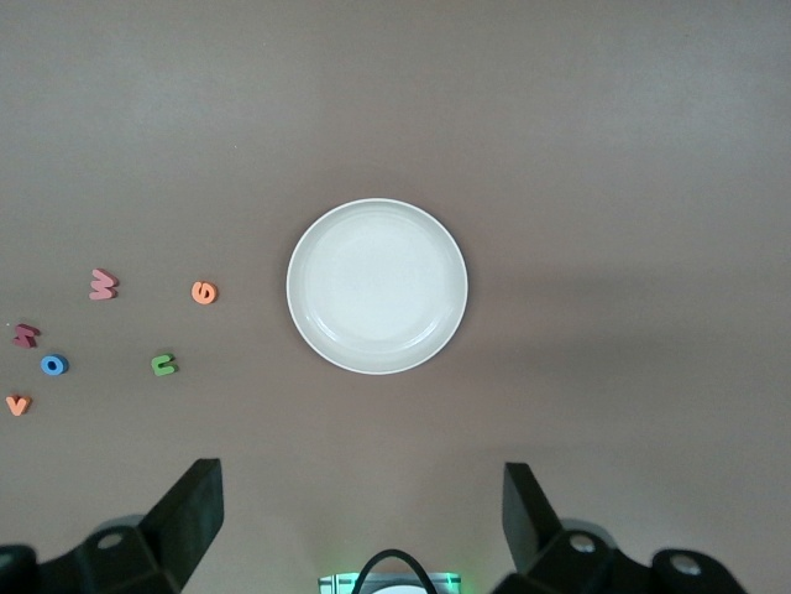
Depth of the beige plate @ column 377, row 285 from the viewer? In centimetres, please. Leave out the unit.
54
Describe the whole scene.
An empty white plate sits on a plain greyish-brown surface, with several small colourful letter-shaped pieces scattered to its left. Two black gripper fingers reach in from the bottom corners. Between them, at the bottom edge, is a partly visible object with a curved black piece and a greenish glow.
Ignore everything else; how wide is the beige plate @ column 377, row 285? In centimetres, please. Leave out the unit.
20
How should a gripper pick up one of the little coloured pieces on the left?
Pinch it gently by its sides.
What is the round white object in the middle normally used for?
It is normally used for serving and eating food.
